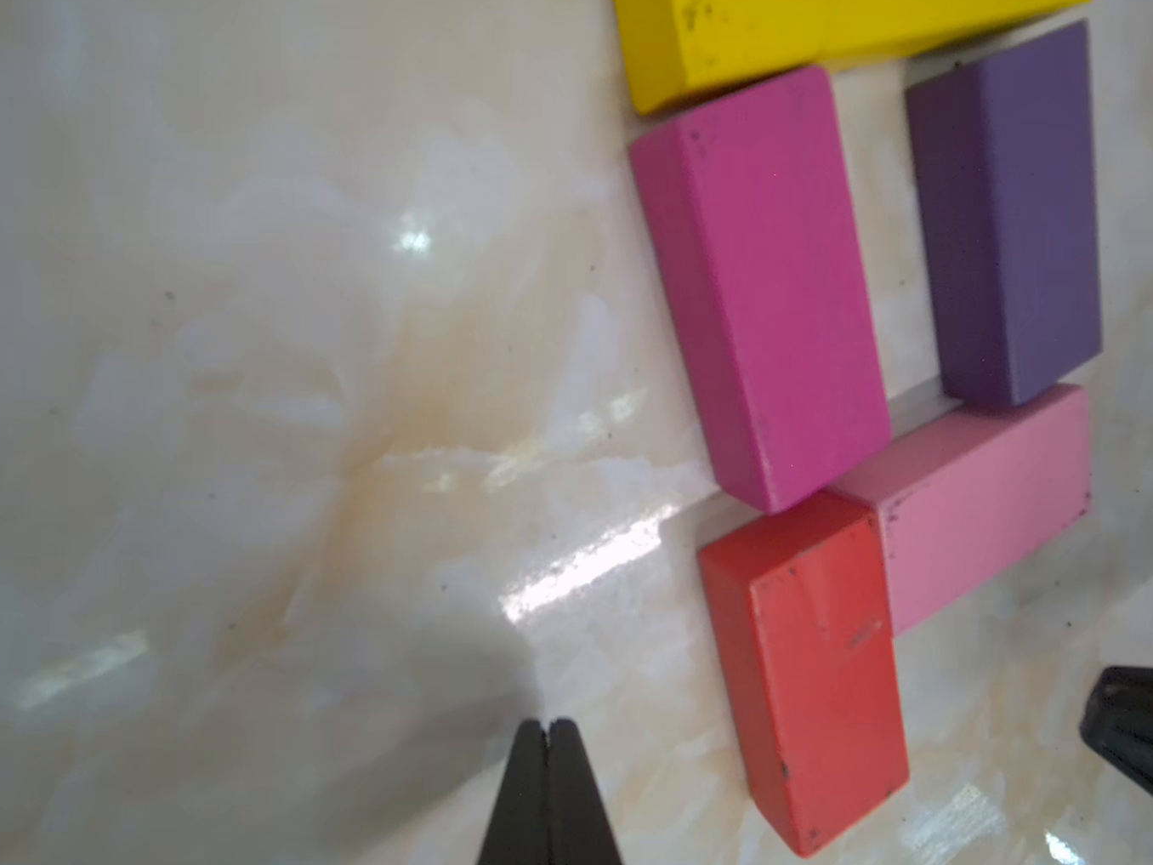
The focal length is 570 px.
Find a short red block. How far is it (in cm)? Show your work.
Location: (792, 573)
Edge pixels: (729, 692), (893, 656)
Span in pixels = √((893 − 729)² + (692 − 656)²) = 168 px
Real span ≈ 3.1 cm
Distance = focal length × real span / span in pixels = 570 × 3.1 / 168 = 10.5 cm
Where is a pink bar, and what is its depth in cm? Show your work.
Location: (741, 169)
Edge pixels: (723, 97), (826, 484)
Span in pixels = √((826 − 723)² + (484 − 97)²) = 400 px
Real span ≈ 5.9 cm
Distance = focal length × real span / span in pixels = 570 × 5.9 / 400 = 8.4 cm
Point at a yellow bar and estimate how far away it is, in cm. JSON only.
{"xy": [730, 6], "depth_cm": 7.6}
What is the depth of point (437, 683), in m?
0.094
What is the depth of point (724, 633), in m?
0.108
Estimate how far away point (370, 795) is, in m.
0.093
